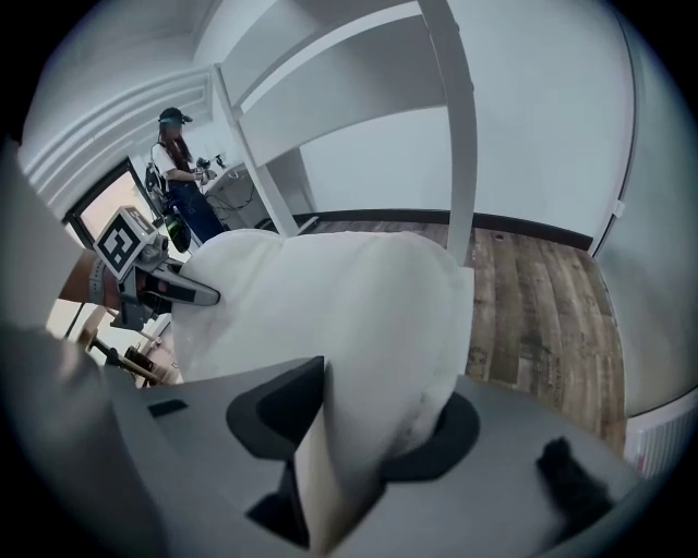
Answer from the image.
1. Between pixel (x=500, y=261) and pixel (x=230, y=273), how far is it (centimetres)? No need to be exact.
~107 cm
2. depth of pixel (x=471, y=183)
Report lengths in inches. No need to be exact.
~5 in
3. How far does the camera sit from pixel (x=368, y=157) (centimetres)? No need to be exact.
~98 cm
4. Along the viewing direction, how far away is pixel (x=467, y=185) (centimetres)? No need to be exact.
~14 cm
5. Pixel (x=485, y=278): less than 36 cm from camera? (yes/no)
no
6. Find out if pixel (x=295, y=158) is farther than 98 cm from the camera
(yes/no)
yes
